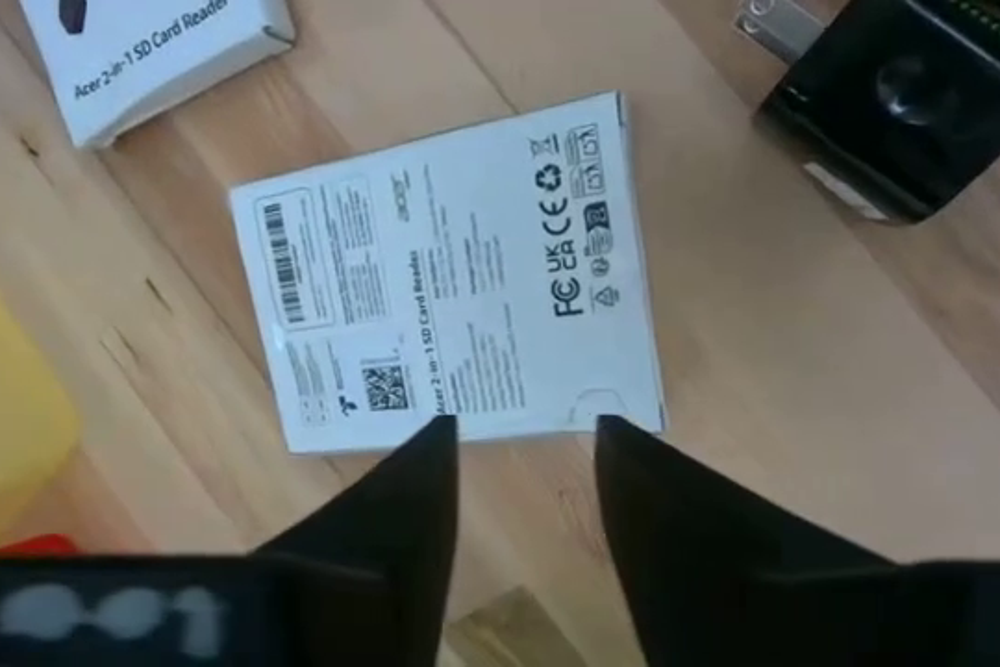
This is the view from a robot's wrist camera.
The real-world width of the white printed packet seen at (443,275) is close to 8.1 cm.
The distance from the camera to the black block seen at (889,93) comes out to 10.9 cm.
